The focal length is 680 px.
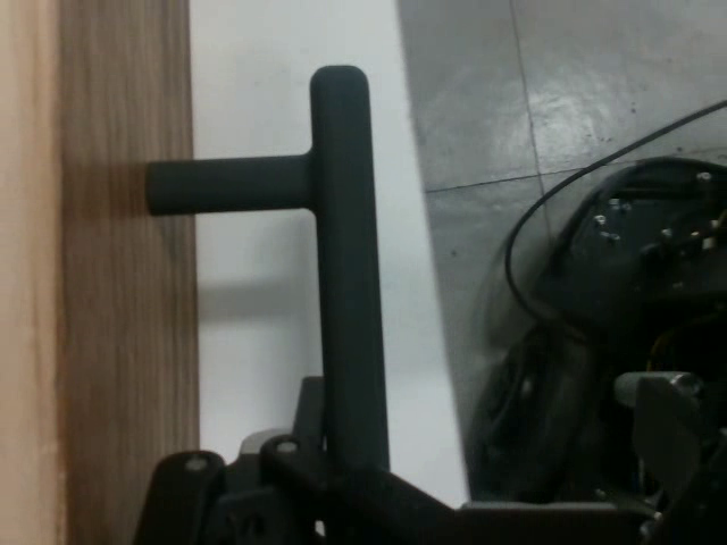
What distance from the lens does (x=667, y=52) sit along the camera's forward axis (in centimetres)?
108.1

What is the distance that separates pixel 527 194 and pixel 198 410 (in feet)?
2.944

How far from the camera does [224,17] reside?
0.256 metres

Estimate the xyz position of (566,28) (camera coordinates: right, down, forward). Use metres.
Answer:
(0.316, -0.381, 1.087)

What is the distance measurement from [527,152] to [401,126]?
86.2cm

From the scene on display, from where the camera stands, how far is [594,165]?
3.522 feet

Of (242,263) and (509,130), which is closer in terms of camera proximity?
(242,263)

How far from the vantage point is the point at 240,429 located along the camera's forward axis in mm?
243

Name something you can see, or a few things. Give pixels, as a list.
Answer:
- black T-shaped drawer handle [341, 261]

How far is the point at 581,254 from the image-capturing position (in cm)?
96.5

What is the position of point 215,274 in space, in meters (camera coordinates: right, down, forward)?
(-0.054, 0.001, 0.248)

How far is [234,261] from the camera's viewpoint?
9.76 inches

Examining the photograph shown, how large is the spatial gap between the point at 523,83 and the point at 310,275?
0.922m

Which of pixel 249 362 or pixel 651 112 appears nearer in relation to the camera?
pixel 249 362

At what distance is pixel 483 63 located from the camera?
1.082 m

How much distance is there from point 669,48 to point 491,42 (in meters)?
0.277

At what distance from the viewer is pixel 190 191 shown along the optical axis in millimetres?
158
